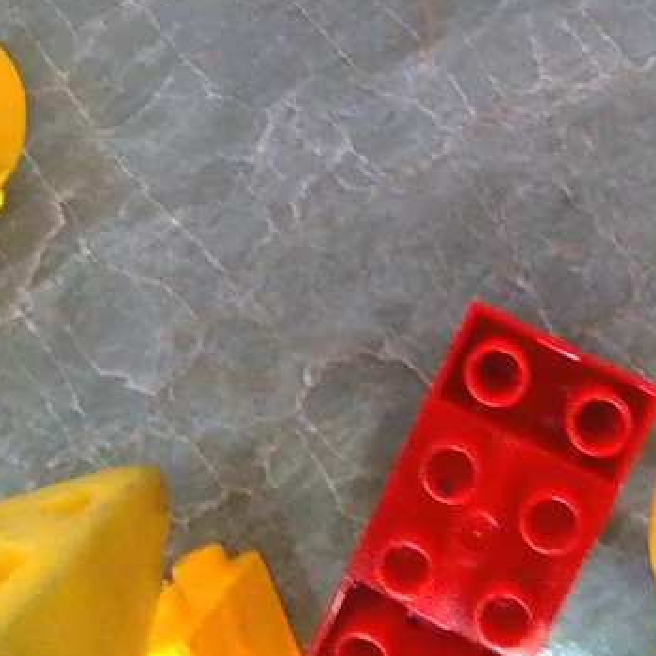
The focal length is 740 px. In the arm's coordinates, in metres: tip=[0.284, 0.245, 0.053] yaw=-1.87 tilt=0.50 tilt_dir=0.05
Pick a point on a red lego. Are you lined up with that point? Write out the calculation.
Red lego: at (528, 434)
Spot straight below the gripper: (430, 467)
Error right in the picture ≈ 0.014 m
Error up in the picture ≈ 0.004 m
Picture right, in the arm's axes = (cos(yaw), sin(yaw)) = (cos(-1.87), sin(-1.87)) = (-0.295, -0.956)
Picture up, in the arm's axes = (-sin(yaw), cos(yaw)) = (0.956, -0.295)
Move = error right × picture right + error up × picture up = 0.014 × (-0.295, -0.956) + 0.004 × (0.956, -0.295) = (0.000, -0.015) m
Target = tip + move = (0.284, 0.245) + (0.000, -0.015) = (0.284, 0.230) m
Length of the move = √(0.000² + (-0.015)²) = 0.015 m
Lined up (within 0.02 m)? 0.015 < 0.02, so yes
